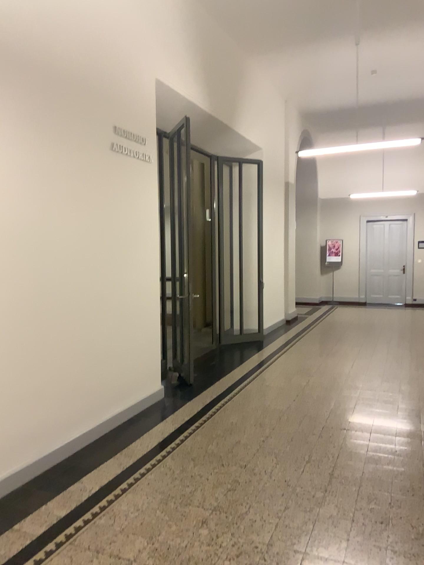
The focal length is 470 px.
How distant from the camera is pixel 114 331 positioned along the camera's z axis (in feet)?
14.1

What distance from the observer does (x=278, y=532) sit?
8.75 ft

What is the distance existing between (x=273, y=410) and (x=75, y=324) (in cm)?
212

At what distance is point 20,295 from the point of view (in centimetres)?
320

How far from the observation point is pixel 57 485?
127 inches

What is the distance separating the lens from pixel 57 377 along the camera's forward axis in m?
3.59

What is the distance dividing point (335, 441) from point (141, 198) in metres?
2.85

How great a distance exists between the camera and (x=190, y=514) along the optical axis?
112 inches

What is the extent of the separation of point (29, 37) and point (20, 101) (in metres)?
0.48

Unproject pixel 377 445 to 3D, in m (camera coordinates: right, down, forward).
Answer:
(1.35, 1.37, 3.81)

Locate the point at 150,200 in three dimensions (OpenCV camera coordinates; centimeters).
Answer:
(-62, -77, 481)

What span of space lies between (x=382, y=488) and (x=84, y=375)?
2.40m

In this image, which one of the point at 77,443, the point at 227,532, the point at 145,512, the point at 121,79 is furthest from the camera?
the point at 121,79

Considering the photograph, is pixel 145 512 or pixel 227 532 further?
pixel 145 512

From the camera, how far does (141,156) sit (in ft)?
15.3

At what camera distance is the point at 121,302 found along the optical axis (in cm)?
440

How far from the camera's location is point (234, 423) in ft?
14.1

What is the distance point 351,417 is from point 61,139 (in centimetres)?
351

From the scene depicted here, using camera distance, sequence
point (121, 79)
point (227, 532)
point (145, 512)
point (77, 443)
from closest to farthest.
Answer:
point (227, 532) → point (145, 512) → point (77, 443) → point (121, 79)

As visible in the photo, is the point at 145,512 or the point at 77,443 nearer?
the point at 145,512

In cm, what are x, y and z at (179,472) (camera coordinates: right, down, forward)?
(-23, 141, 339)

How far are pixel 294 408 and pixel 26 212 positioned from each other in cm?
307
